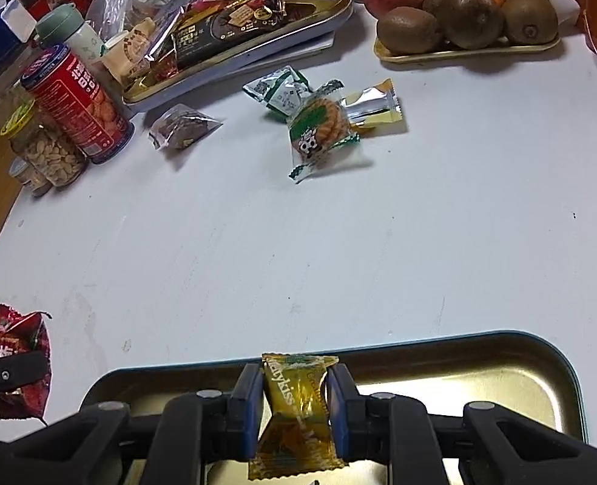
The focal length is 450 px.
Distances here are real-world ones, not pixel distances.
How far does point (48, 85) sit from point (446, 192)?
45.2cm

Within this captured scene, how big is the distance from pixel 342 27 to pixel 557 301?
0.420 meters

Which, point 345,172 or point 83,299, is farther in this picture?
point 83,299

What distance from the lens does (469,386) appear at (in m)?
0.226

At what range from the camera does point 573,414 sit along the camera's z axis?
18.0 cm

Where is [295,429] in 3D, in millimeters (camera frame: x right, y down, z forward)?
(-1, 53, 122)

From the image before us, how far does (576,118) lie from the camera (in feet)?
0.997

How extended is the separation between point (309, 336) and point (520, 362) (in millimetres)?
136

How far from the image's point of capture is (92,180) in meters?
0.543

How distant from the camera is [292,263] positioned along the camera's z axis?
1.094 ft

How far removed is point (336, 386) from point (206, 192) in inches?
13.14

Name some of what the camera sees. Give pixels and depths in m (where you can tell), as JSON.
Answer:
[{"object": "cookie pack", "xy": [317, 128], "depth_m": 0.362}, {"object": "green-white sachet", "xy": [280, 94], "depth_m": 0.423}, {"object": "clear triangular pack", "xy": [179, 124]}, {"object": "gold-wrapped candy", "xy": [296, 413], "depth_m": 0.123}, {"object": "gold tin tray", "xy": [498, 382], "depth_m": 0.220}]

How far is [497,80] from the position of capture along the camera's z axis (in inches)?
14.20

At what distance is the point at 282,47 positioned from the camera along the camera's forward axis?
47.4cm

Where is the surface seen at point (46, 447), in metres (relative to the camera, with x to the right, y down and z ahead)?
(-0.047, 0.038, 0.068)

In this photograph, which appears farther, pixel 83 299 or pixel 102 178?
pixel 102 178

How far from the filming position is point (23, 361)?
0.224m

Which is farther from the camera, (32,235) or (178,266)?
(32,235)
